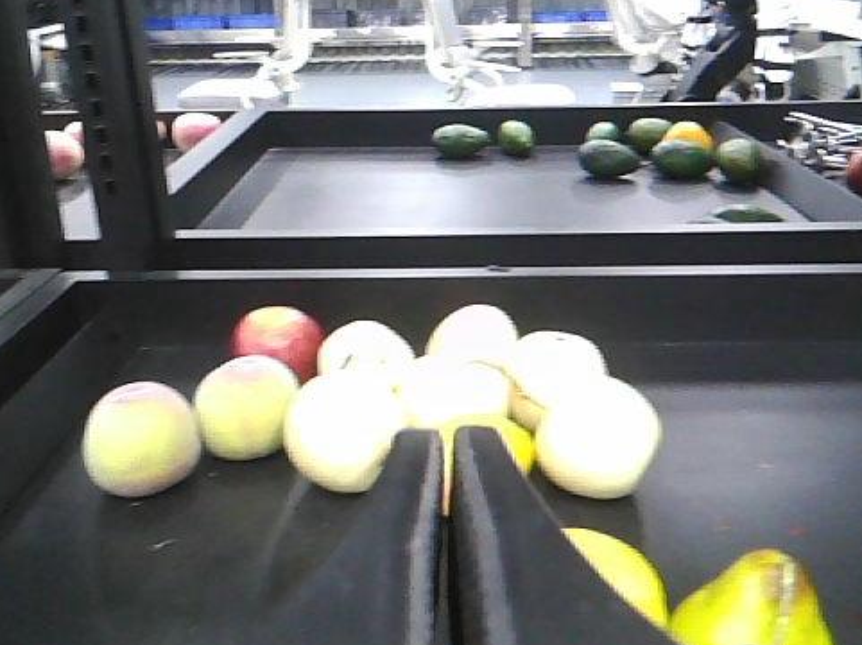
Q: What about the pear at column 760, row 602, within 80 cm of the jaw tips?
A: yes
